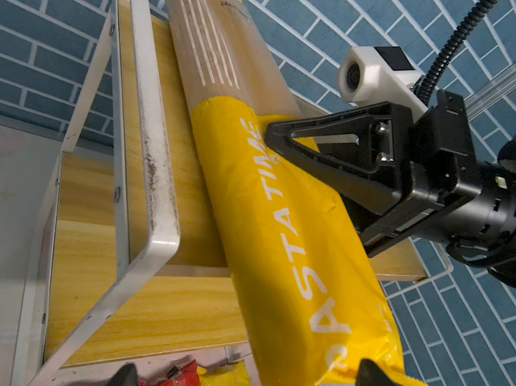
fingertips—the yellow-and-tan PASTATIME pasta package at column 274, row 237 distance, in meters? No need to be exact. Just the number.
0.05
